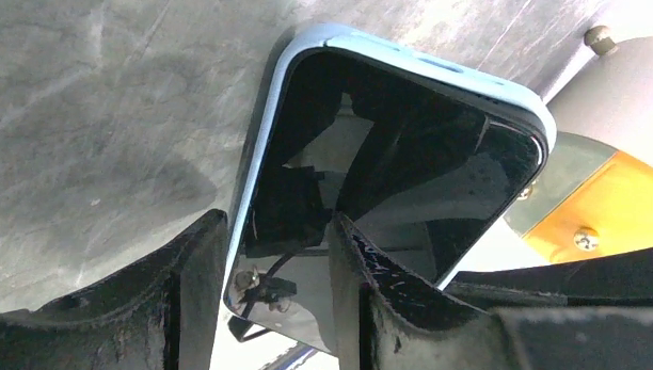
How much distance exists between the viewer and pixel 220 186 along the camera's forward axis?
150 millimetres

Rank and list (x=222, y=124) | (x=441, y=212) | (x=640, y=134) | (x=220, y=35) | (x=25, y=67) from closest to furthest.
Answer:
(x=25, y=67)
(x=220, y=35)
(x=222, y=124)
(x=441, y=212)
(x=640, y=134)

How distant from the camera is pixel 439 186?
0.474 ft

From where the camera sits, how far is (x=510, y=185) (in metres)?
0.141

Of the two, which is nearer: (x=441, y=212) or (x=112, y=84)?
(x=112, y=84)

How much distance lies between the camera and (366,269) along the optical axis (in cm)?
9.6

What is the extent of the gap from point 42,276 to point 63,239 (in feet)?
0.044

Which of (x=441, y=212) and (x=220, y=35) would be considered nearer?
(x=220, y=35)

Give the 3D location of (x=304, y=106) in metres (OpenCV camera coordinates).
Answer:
(-0.006, -0.023, 0.131)

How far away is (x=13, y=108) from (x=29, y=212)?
0.029m

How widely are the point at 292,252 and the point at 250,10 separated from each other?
3.84 inches

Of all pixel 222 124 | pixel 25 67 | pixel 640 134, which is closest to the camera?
pixel 25 67

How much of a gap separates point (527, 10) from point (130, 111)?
9.91 inches

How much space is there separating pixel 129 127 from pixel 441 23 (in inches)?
5.54

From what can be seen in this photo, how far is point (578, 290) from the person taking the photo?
0.587 feet

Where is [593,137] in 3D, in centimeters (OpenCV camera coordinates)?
(23.2, -4.2, 41.4)

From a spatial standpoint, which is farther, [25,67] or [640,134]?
[640,134]

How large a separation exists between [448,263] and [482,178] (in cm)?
3.9

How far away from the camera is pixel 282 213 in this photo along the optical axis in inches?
6.37

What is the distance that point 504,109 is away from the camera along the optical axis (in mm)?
126

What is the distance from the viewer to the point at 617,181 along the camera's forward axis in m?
0.415

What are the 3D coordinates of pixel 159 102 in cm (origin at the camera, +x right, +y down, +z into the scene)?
(-3.9, -1.9, 10.3)

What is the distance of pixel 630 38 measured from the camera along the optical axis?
501 mm
